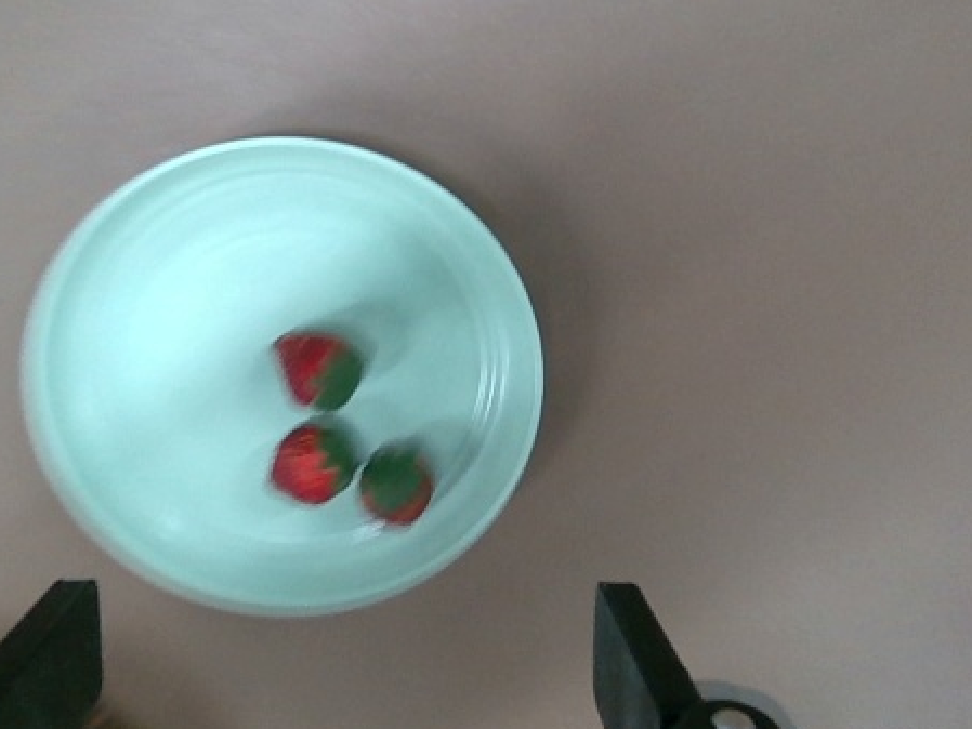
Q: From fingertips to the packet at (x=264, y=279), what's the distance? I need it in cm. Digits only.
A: Not in view
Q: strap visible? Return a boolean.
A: False
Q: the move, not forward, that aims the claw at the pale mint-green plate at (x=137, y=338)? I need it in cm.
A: 9.6 left; 2.5 up
